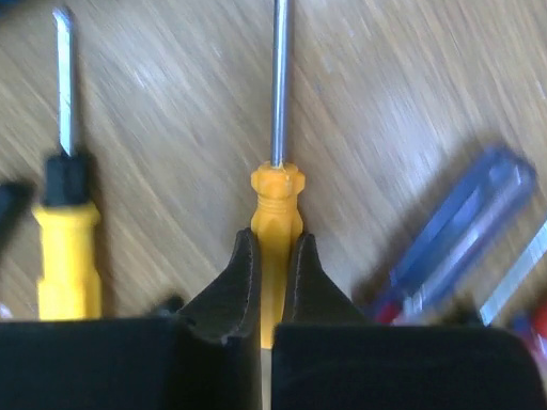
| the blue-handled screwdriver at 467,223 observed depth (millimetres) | 130 |
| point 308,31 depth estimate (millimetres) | 127 |
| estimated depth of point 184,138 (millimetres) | 143 |
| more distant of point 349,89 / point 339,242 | point 339,242 |
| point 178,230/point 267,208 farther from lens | point 178,230 |
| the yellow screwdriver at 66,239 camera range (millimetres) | 141 |
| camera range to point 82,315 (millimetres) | 149 |
